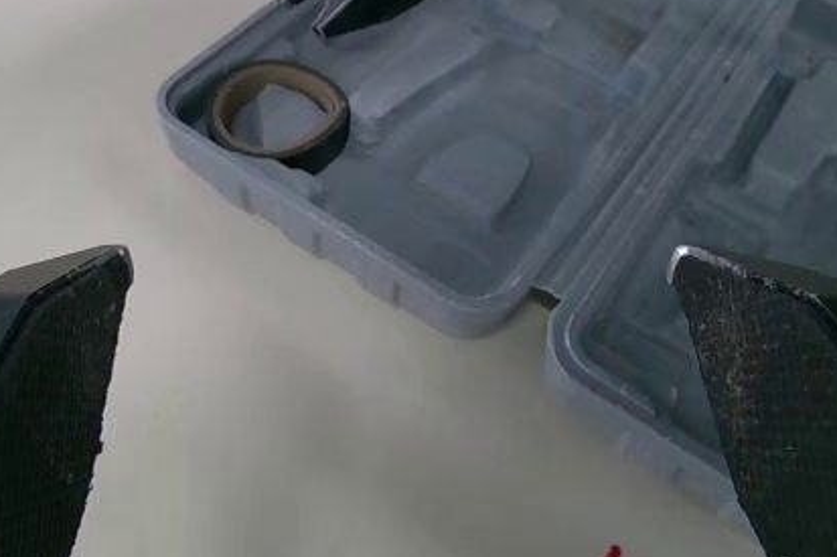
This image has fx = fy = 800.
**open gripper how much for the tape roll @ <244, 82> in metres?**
Around 0.044 m

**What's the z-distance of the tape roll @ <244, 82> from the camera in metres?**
Around 0.248 m

